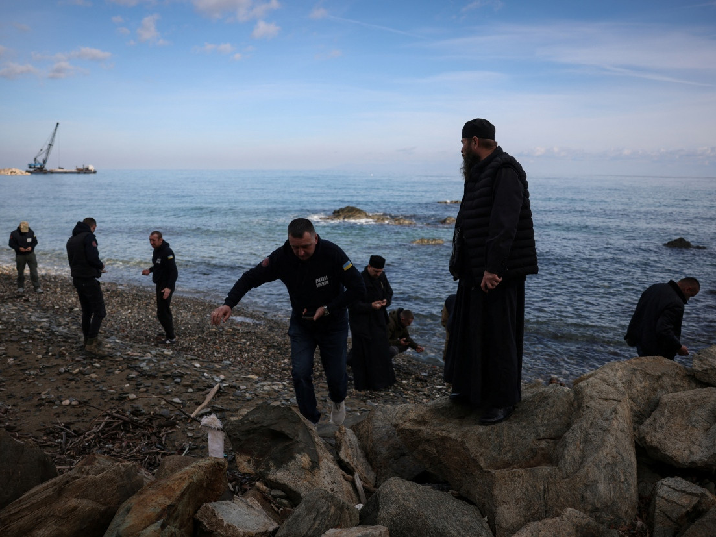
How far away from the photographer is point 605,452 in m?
4.07

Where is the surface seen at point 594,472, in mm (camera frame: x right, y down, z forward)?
(1937, 1670, 3944)

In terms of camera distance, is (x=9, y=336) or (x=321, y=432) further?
(x=9, y=336)

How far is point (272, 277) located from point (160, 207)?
63204mm

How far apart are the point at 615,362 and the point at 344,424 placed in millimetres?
3420

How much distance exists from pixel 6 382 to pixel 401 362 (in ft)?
25.1

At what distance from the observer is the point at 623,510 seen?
12.6 ft

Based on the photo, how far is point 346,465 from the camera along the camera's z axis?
4.87 metres

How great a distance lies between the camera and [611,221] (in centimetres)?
4863

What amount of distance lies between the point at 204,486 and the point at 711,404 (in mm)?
4641

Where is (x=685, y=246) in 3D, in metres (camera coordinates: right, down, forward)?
(22.18, -1.50, 32.58)

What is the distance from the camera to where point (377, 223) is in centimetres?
4330

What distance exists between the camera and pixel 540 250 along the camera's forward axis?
31.8 m

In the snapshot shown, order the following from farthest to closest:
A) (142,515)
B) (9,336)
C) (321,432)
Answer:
(9,336) → (321,432) → (142,515)

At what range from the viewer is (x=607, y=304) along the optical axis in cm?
1841

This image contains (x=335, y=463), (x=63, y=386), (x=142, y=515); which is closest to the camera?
(x=142, y=515)

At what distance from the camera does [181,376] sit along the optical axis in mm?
8108

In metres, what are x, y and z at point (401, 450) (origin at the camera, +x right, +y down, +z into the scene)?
(0.48, 2.00, 5.28)

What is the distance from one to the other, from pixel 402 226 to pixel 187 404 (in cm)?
3545

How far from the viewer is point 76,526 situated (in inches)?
132

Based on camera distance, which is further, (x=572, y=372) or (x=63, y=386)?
(x=572, y=372)

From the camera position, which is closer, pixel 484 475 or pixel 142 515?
pixel 142 515

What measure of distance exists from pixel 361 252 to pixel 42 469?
86.8 feet
